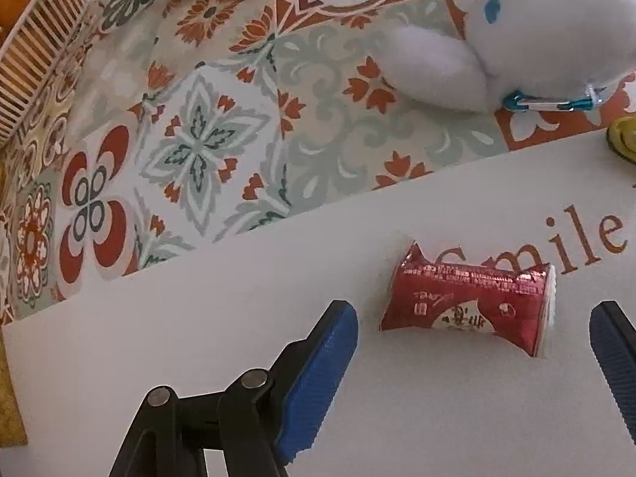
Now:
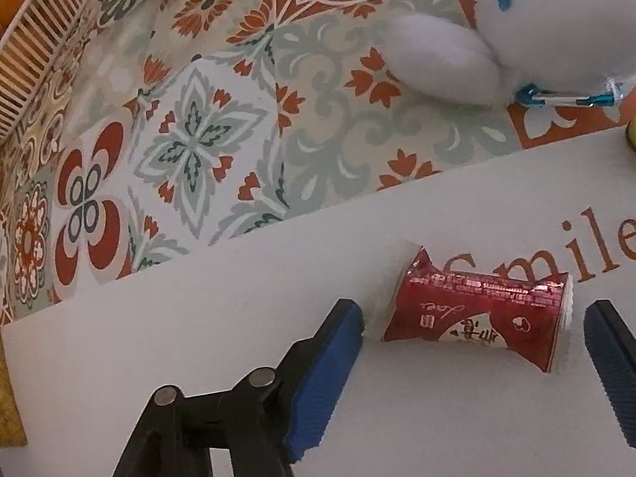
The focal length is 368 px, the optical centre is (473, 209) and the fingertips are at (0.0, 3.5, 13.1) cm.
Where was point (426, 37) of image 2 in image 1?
[419, 47]
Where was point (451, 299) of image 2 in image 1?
[442, 288]
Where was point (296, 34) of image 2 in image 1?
[296, 43]
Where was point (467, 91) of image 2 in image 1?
[457, 98]
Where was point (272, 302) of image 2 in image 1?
[275, 295]
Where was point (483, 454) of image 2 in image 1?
[475, 438]
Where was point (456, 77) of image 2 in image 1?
[446, 85]
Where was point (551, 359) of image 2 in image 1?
[537, 344]
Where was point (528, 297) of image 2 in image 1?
[513, 285]
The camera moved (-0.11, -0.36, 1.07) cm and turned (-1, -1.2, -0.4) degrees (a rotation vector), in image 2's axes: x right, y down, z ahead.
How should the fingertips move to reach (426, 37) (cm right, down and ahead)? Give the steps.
In image 1: (419, 47)
Lens distortion: too large to triangulate
Depth: about 11.8 cm
Right of the camera: about -1.6 cm
Down from the camera: about -6.0 cm
From the fingertips = (right, down, depth) - fingertips = (-1.6, -6.0, 11.8) - (0.0, 3.5, 13.1) = (-1.6, -9.5, -1.3) cm
Would the fingertips close on that exact spot? no
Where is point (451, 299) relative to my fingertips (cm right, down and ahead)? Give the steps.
In image 1: (442, 288)
Lens distortion: small
Without the rotation = (442, 288) rotated by (1, 1.2, 0.4) degrees = (449, 281)
Shift in y = 281 - 299 = -18 px
Pixels from centre = 281 - 209 = 72 px
Depth = (focal length * move down - pixels from centre * move ahead) / shift = (368 * (-0.36) - 72 * 1.07) / (-18) = (-132.48 - 77.04) / (-18) = -209.52 / (-18) = 11.6 cm
Right of the camera = (x - centre x) * depth / focal length = (451 - 473) * 11.6 / 368 = -0.7 cm
Down from the camera = (y - centre y) * depth / focal length = (299 - 209) * 11.6 / 368 = 2.8 cm
From the fingertips = (right, down, depth) - fingertips = (-0.7, 2.8, 11.6) - (0.0, 3.5, 13.1) = (-0.7, -0.7, -1.5) cm
Would the fingertips close on that exact spot? yes
